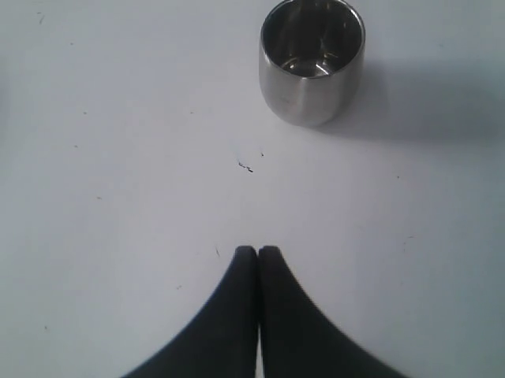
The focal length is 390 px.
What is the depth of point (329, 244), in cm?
27.9
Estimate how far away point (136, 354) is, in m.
0.262
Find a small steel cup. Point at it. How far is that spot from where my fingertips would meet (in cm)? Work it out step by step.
Where the fingertips would meet: at (256, 274), depth ≈ 12.0 cm
Small steel cup: at (312, 38), depth ≈ 29.8 cm
Forward = object depth - fingertip depth = 29.8 - 12.0 = 17.8 cm
Right of the fingertips ≈ 4.5 cm
Down from the fingertips ≈ -13.3 cm
Straight-line distance = √(forward² + right² + down²) = √(17.8² + 4.5² + (-13.3)²) = 22.7 cm
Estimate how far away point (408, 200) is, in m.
0.286
